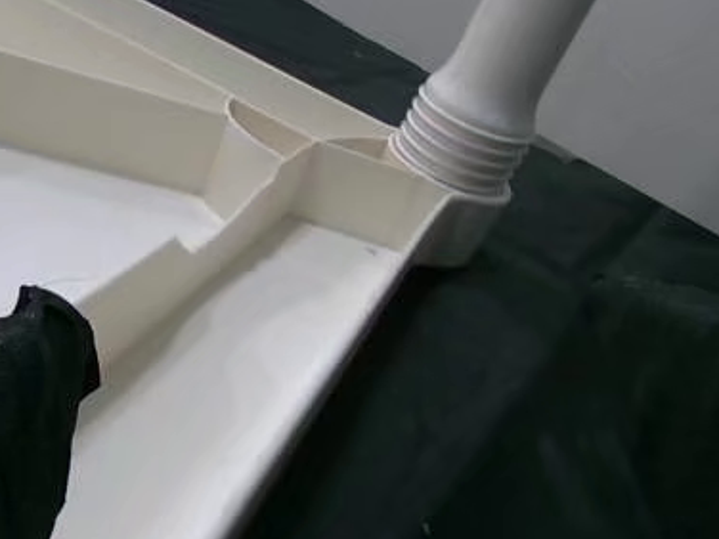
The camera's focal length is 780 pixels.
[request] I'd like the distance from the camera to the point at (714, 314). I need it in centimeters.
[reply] It's 8.5 cm away.
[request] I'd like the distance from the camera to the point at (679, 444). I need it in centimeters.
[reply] It's 8.7 cm away.
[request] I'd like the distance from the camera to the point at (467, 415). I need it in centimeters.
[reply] It's 25.8 cm away.
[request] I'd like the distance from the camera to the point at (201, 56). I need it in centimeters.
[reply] It's 34.9 cm away.
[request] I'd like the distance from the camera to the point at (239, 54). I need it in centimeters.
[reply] It's 34.6 cm away.
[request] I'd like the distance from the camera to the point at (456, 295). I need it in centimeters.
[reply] It's 32.9 cm away.
